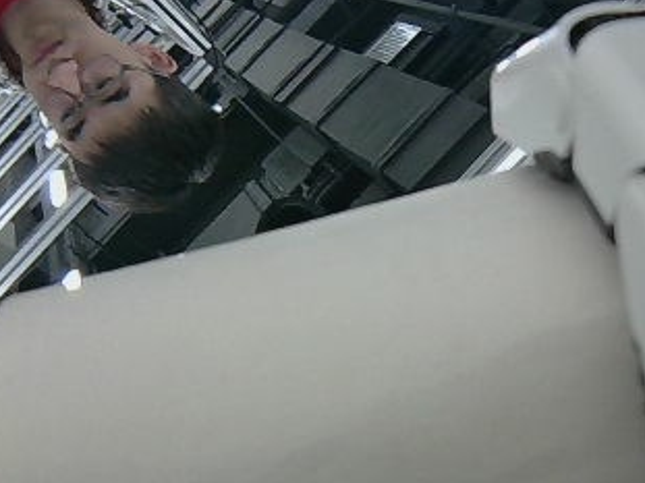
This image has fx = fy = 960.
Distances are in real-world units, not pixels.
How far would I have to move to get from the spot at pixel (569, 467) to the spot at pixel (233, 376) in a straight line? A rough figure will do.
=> I'd say 4 centimeters.
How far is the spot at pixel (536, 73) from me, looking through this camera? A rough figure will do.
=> 13 centimeters.
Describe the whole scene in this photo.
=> A large, smooth, pale surface fills the lower part of the view, with a white mechanical-looking part along the right edge. At the upper left, a person with short dark hair and glasses appears upside down. Behind them is a dim indoor space with dark panels and bright strips and spots of light.
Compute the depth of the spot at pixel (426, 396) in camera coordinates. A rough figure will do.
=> I'd say 11 centimeters.
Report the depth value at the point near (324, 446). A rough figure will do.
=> Roughly 12 centimeters.
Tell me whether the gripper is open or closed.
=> Can't tell from this view.
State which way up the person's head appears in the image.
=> The person's head appears upside down and tilted.
